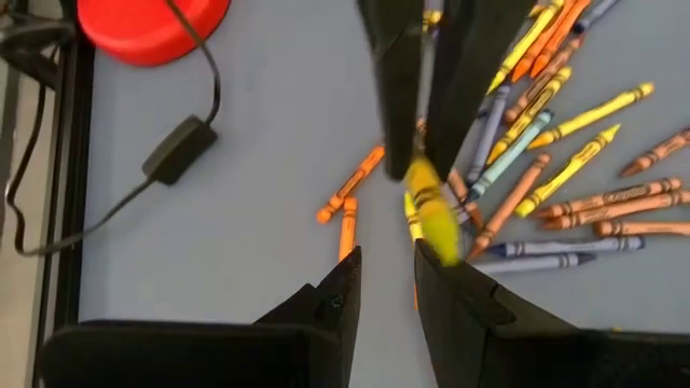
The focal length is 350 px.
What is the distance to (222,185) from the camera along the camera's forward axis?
0.913 ft

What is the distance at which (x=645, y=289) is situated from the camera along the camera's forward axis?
0.688ft

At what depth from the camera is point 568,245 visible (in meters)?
0.22

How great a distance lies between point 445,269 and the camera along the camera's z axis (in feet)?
0.28

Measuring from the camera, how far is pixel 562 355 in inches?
1.76

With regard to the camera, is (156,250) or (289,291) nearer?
(289,291)

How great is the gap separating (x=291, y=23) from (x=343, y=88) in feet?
0.28

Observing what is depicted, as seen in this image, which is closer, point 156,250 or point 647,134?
point 647,134

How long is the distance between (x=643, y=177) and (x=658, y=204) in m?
0.02

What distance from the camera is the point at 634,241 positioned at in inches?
8.45

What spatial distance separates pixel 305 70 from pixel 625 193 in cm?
24.8

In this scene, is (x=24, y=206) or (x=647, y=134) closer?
(x=647, y=134)

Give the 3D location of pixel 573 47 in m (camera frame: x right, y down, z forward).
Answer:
(0.164, -0.110, 0.253)

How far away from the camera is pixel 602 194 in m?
0.22

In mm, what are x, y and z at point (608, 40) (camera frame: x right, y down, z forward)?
(192, -116, 255)

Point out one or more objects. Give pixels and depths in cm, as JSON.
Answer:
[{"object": "yellow crayon", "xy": [429, 210], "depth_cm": 8.7}]

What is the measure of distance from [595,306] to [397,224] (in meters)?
0.13

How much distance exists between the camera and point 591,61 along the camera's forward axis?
252mm
